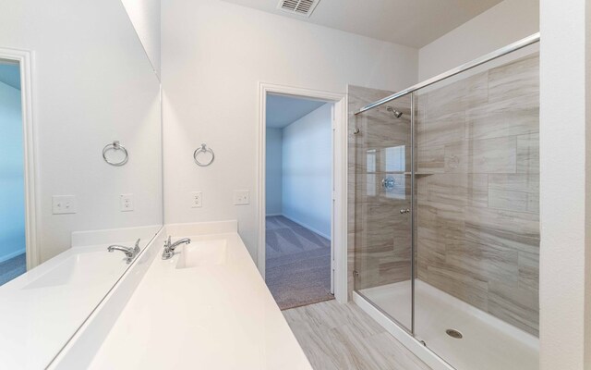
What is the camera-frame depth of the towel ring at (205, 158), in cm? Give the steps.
Edge pixels: (195, 163), (212, 149)
Physical size across the view ≈ 17.2 cm
Apparent size = √((212 - 195)² + (163 - 149)²) = 22 px
Focal length ≈ 230 px
Distance = focal length × physical size / apparent size = 230 × 17.2 / 22 = 179.8 cm
